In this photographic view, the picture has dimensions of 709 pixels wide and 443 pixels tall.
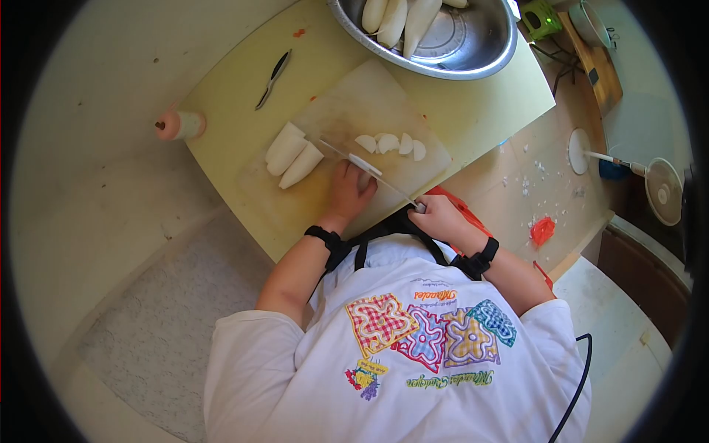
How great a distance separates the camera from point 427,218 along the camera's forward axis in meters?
0.381

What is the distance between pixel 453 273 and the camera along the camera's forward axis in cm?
33.5

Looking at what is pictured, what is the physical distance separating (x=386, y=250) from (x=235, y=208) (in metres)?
0.406

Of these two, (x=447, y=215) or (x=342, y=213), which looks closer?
(x=447, y=215)

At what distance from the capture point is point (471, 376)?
6.07 inches

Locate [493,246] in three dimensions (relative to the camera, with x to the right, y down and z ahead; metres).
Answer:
(0.240, 0.043, 0.333)

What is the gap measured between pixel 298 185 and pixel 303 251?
0.176 metres

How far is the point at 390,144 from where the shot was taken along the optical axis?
18.13 inches

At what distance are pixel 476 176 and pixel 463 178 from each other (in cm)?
10.2

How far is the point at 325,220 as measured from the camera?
45.4 centimetres

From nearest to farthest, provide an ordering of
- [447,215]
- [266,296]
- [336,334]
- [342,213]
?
1. [336,334]
2. [266,296]
3. [447,215]
4. [342,213]

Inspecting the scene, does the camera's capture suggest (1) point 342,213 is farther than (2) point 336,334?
Yes

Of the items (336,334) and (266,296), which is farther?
(266,296)

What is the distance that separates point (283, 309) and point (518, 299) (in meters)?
0.374

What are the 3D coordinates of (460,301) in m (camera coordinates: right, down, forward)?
(0.125, 0.094, 0.233)

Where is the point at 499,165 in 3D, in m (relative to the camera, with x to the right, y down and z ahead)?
(0.963, -0.373, 1.231)

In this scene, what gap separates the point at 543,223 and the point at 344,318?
203.0 centimetres

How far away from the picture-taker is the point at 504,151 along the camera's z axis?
1.189 metres

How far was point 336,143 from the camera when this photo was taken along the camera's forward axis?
473 millimetres

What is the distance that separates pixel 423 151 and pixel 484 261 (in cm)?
27.3

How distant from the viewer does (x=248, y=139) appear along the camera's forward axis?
1.541 ft

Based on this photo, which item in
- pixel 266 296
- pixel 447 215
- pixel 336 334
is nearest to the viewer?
pixel 336 334

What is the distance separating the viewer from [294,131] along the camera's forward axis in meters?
0.429
